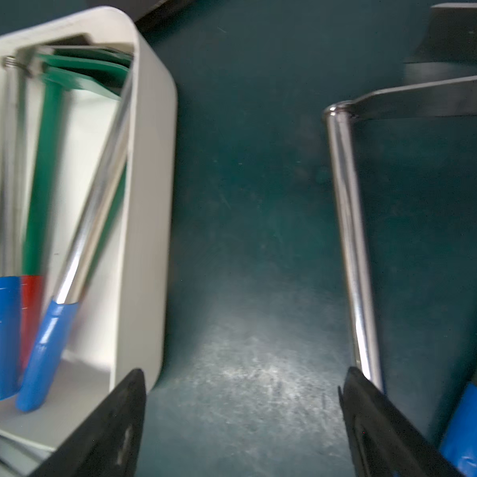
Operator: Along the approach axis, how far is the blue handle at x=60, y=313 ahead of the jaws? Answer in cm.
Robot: 13.8 cm from the fingertips.
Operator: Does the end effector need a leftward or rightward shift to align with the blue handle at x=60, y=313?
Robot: From what I can see, left.
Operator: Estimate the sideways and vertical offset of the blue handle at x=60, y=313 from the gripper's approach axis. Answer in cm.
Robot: It's 17.7 cm to the left and 9.6 cm down in the gripper's frame.
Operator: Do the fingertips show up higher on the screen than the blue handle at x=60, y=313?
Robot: No.
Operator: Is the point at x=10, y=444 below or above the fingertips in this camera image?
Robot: The point at x=10, y=444 appears below the fingertips in the camera image.
